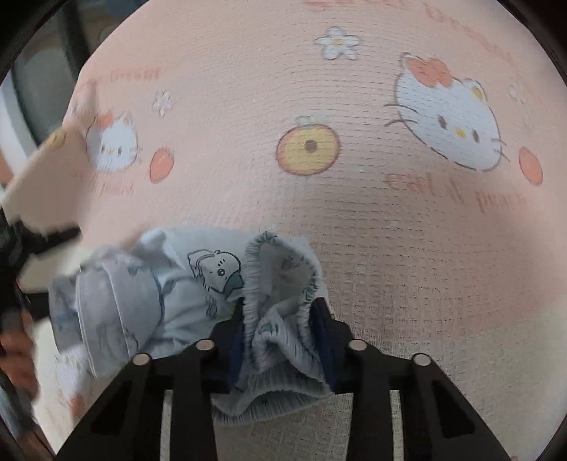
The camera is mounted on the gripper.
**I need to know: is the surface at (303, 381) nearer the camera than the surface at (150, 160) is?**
yes

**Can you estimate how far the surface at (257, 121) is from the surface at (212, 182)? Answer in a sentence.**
The distance from the surface at (212, 182) to the surface at (257, 121) is 11.2 centimeters.

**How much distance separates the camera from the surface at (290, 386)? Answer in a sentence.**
Judging by eye, the surface at (290, 386) is 9.3 centimeters from the camera.

